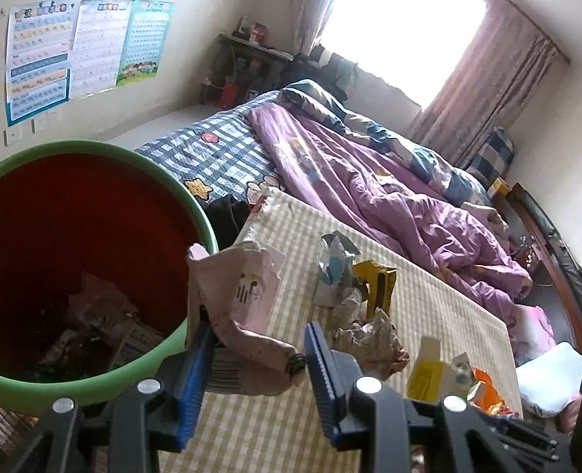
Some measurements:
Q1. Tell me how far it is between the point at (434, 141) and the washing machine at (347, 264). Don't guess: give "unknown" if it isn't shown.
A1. unknown

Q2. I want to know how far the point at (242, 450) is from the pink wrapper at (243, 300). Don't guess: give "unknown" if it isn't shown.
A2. 0.14 m

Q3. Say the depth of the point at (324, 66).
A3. 2.43 m

